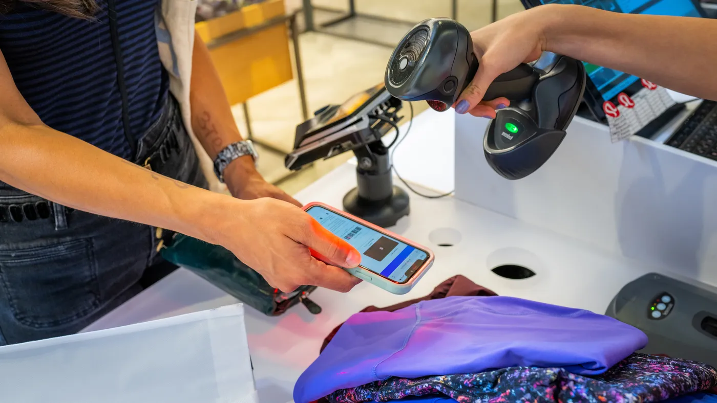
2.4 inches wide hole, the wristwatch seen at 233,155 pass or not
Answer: Yes
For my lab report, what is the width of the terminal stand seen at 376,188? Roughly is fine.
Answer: Looks like 4 inches.
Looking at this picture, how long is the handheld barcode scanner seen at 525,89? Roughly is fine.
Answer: Maybe 7 inches.
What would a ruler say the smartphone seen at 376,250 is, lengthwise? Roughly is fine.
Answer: My estimate is 5 inches.
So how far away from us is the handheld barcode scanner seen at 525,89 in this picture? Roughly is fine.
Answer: Approximately 35 inches.
